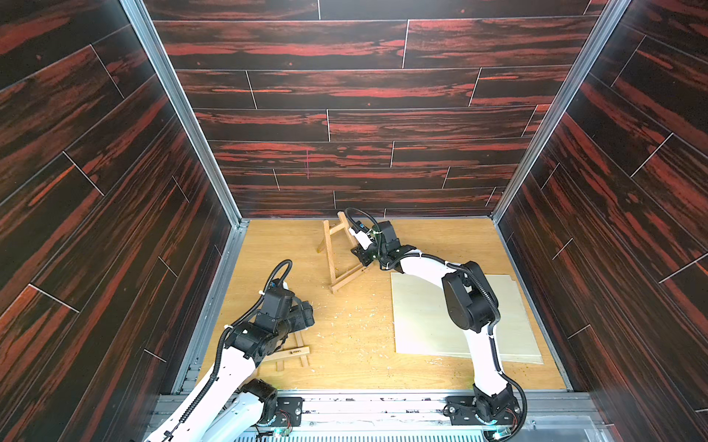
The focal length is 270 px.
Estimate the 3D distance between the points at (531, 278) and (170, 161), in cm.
129.2
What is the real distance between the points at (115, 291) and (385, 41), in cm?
91.7
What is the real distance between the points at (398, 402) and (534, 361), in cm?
44.0
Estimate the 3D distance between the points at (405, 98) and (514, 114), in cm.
37.7
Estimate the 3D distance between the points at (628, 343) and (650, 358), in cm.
4.8
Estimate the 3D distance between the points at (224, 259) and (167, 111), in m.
0.564
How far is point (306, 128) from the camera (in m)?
0.903
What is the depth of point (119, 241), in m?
0.644
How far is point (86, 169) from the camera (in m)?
0.563
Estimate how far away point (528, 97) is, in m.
0.848
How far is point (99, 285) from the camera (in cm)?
59.1
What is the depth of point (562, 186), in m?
0.858
